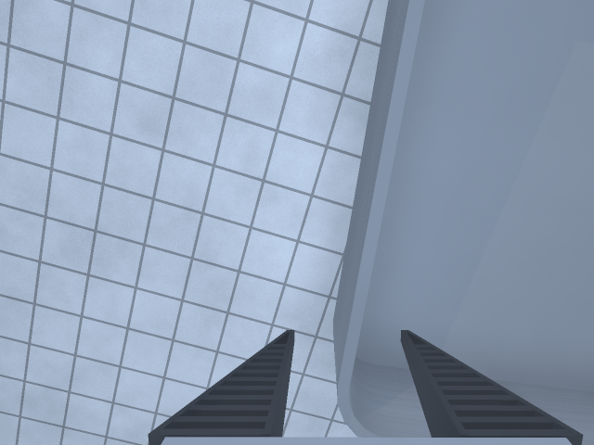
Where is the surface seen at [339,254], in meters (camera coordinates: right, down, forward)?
(0.028, 0.020, 0.210)

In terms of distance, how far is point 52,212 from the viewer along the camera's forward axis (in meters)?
0.218

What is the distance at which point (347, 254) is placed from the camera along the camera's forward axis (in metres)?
0.194

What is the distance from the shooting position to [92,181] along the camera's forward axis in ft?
0.693

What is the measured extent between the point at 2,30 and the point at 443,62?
0.239m

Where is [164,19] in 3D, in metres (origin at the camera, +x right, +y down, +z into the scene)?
(-0.069, -0.109, 0.187)

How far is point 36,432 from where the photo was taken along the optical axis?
10.13 inches

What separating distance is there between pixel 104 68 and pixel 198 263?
12.2 cm

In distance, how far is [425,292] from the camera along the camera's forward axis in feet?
0.684

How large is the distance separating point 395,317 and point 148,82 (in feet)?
0.669

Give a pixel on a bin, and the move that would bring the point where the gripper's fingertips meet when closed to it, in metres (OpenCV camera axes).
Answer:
[540, 215], offset (0.125, -0.054, 0.045)

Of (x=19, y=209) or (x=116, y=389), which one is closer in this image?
(x=19, y=209)

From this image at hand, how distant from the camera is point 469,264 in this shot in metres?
0.202

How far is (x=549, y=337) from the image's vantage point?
209 millimetres

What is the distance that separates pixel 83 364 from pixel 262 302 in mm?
130

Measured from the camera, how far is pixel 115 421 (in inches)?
9.87
